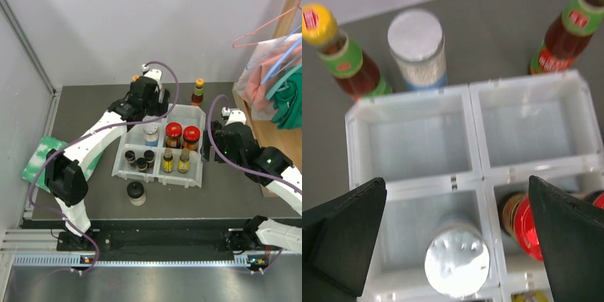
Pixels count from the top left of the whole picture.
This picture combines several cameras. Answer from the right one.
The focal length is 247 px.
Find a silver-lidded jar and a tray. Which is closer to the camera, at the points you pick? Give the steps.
Silver-lidded jar: at (457, 265), depth ≈ 20.6 cm
Tray: at (469, 134), depth ≈ 30.3 cm
Comparison: 20.6 < 30.3
Answer: silver-lidded jar
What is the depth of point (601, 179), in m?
0.326
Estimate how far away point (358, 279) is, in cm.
10.9
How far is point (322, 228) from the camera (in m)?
0.081
